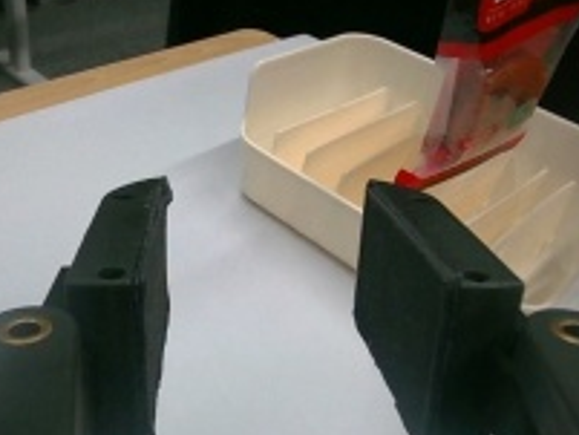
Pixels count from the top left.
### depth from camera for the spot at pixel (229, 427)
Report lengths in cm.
Approx. 29.5 cm

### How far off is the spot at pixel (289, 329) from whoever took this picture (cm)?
Approx. 35.6 cm

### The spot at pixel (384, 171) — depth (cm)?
Approx. 42.0 cm

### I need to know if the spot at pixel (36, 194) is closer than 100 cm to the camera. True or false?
True

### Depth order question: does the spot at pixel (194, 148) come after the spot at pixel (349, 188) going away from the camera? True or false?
True

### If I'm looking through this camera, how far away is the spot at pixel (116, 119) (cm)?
Approx. 51.5 cm

